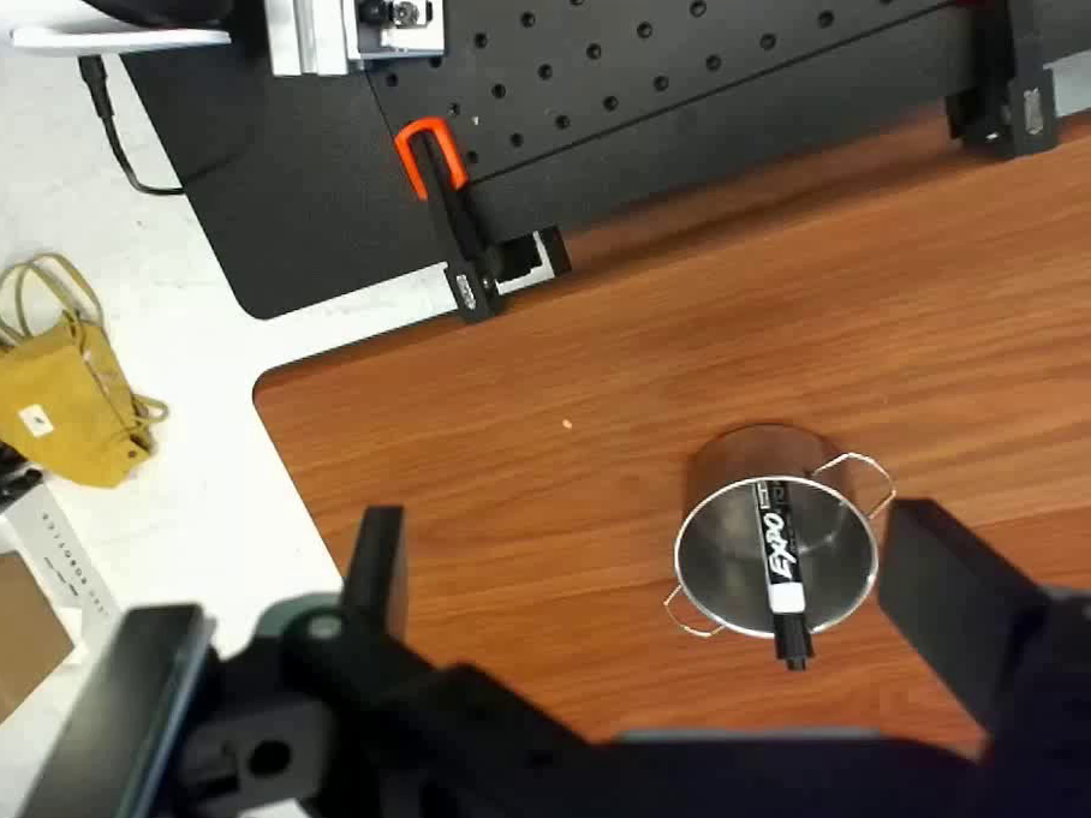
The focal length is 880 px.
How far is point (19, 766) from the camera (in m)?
2.710
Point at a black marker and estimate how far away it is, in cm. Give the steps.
Location: (780, 548)
Edge pixels: (770, 480), (797, 669)
Size in pixels = √((797 − 770)² + (669 − 480)²) = 191 px
Physical size ≈ 9.4 cm
Depth = focal length × physical size / size in pixels = 880 × 9.4 / 191 = 43.3 cm
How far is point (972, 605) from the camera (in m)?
0.127
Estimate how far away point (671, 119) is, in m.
0.434
